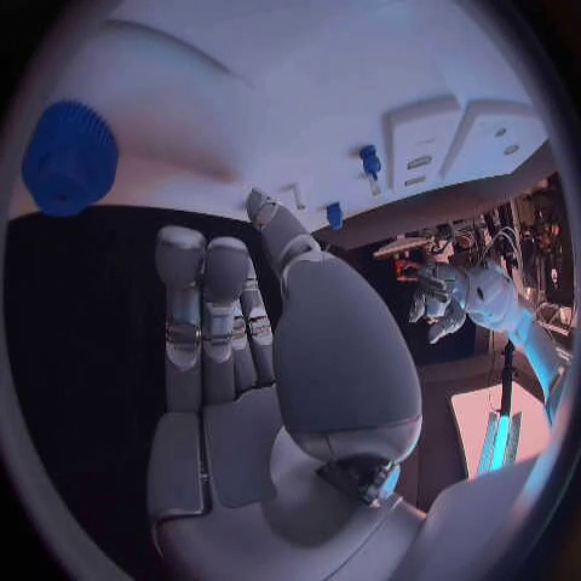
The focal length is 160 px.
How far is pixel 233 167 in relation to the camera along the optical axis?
0.317 ft

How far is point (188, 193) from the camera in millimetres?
105

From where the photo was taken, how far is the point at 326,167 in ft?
0.389

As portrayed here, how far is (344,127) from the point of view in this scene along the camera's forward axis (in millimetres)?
78

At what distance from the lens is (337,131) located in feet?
0.266

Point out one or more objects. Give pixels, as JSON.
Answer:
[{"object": "blue toothed wheel", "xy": [68, 156]}]

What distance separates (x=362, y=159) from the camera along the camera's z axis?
10.3 cm

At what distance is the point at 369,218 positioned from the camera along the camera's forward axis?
272 millimetres

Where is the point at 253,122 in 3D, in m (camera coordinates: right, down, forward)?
(-0.017, -0.070, 0.067)

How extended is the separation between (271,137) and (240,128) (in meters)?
0.020

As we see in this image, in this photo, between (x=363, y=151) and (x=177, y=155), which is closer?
(x=177, y=155)

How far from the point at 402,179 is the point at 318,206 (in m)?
0.101

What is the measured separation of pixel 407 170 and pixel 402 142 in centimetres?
4.5

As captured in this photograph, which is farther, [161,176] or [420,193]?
[420,193]

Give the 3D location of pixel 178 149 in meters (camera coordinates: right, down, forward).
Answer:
(-0.060, -0.063, 0.066)

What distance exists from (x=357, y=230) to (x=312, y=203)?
212 millimetres

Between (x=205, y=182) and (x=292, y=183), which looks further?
(x=292, y=183)

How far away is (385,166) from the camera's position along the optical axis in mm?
118
